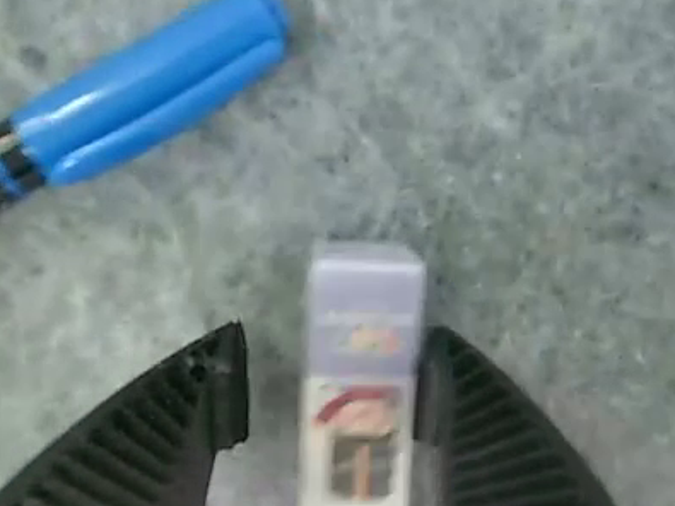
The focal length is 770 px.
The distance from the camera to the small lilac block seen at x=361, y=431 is 0.122 m.
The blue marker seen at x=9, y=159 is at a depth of 0.111 m.
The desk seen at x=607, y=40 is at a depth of 0.126 m.
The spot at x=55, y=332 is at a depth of 0.126 m.
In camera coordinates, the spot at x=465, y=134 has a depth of 0.126 m.
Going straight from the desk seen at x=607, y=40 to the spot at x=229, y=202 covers 0.067 m.
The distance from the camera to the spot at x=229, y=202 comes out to 0.125 m.
